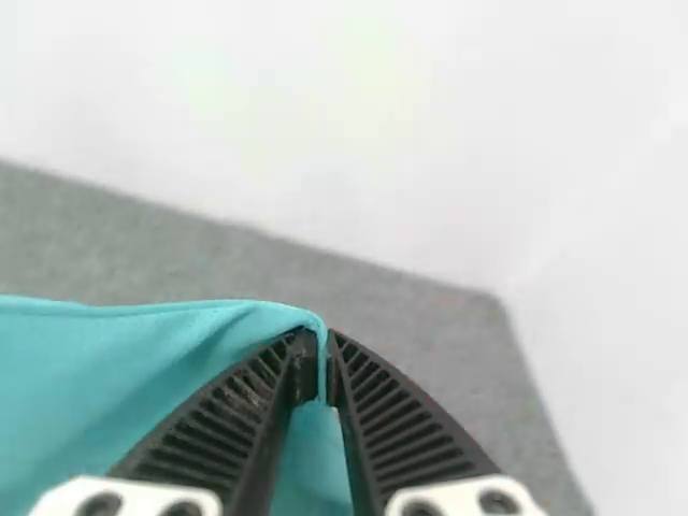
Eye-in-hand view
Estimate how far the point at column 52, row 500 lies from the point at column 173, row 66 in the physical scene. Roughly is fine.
Around 46 centimeters.
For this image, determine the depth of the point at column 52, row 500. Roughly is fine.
7 centimeters from the camera.
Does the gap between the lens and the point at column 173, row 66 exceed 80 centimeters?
No
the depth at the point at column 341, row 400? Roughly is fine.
The depth is 11 centimeters.
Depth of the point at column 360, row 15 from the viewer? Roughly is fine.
It's 44 centimeters away.
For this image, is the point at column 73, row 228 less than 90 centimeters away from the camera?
Yes
